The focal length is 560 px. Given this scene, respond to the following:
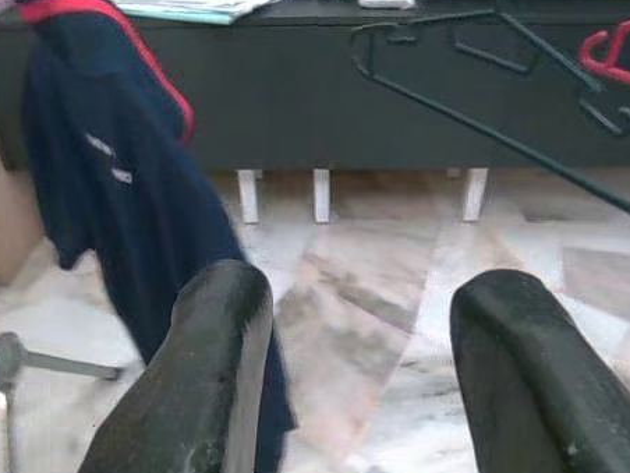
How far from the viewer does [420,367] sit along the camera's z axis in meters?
1.058

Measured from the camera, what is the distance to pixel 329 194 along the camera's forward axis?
1.405m

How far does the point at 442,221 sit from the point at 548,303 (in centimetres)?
138.4

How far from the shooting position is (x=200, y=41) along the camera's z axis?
110.6cm

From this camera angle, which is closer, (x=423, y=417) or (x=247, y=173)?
(x=423, y=417)

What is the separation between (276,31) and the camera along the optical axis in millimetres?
1094

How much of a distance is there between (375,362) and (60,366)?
559 millimetres

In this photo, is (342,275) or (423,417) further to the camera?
(342,275)

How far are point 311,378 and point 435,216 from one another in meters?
0.616

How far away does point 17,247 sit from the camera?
1.296 m

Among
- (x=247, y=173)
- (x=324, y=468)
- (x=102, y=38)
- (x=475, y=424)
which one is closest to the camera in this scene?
(x=475, y=424)

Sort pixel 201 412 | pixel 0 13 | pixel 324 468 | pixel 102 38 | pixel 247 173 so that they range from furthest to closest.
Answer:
pixel 247 173 > pixel 0 13 > pixel 324 468 > pixel 102 38 > pixel 201 412

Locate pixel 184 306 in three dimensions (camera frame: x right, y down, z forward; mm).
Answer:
(-22, 12, 94)

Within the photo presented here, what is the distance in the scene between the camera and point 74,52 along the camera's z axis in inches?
14.74

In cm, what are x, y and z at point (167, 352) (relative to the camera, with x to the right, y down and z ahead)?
(-2.1, 1.6, 7.8)

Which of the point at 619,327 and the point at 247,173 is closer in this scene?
the point at 619,327

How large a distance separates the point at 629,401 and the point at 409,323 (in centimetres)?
110.2

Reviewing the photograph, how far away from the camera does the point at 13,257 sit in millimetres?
1285

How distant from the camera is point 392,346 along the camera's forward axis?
1.098 metres

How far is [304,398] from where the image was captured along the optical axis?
1003 mm

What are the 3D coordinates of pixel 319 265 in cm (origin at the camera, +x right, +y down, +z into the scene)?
(1.1, 7.2, 130.4)

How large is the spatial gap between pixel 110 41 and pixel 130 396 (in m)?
0.355

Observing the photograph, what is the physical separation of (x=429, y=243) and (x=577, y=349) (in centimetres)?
131.3
